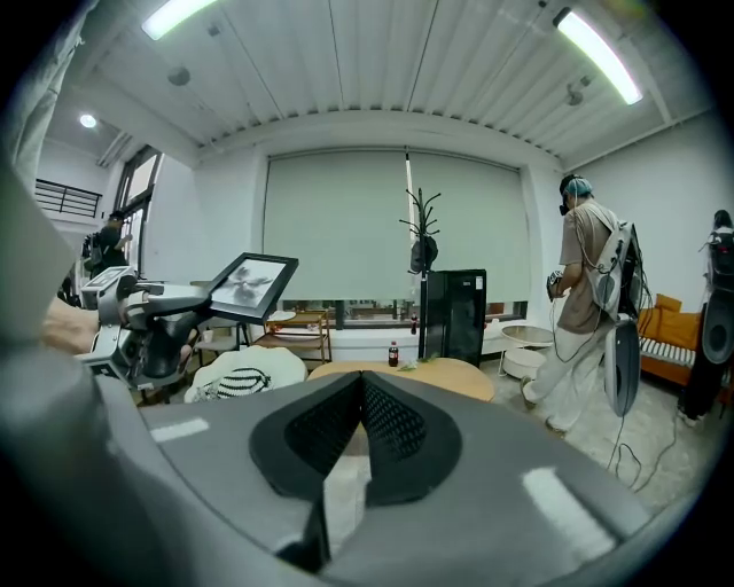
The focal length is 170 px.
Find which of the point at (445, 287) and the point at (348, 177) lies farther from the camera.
The point at (348, 177) is farther.
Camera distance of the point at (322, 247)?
Roughly 6.0 ft from the viewpoint.
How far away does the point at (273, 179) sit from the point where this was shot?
Around 5.8 ft.
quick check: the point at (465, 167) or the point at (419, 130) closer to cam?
The point at (419, 130) is closer.
